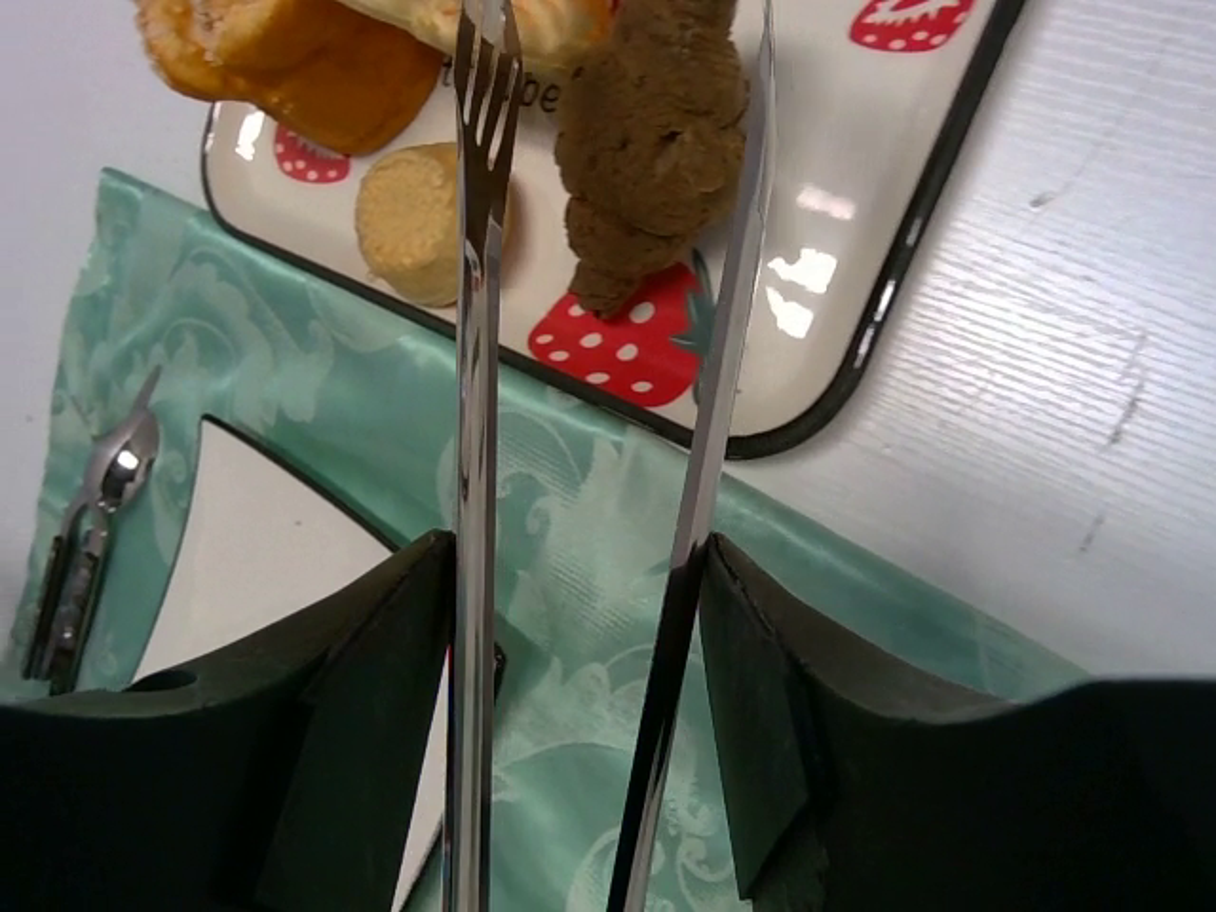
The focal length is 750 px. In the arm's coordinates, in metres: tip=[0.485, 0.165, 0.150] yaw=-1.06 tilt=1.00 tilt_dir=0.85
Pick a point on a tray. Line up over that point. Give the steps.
Tray: pixel (880, 76)
Going straight down, the gripper lands at: (755, 526)
Offset right in the image ≈ 0.043 m
Offset up in the image ≈ 0.146 m
Image right, in the arm's axes = (cos(yaw), sin(yaw)) = (cos(-1.06), sin(-1.06)) = (0.489, -0.872)
Image up, in the arm's axes = (-sin(yaw), cos(yaw)) = (0.872, 0.489)
Move = offset right × image right + offset up × image up = 0.043 × (0.489, -0.872) + 0.146 × (0.872, 0.489) = (0.148, 0.034) m
New position = tip + move = (0.485, 0.165) + (0.148, 0.034) = (0.633, 0.199) m
Distance to move = √(0.148² + 0.034²) = 0.152 m
Lined up already (within 0.02 m)? 0.152 ≥ 0.02, so no
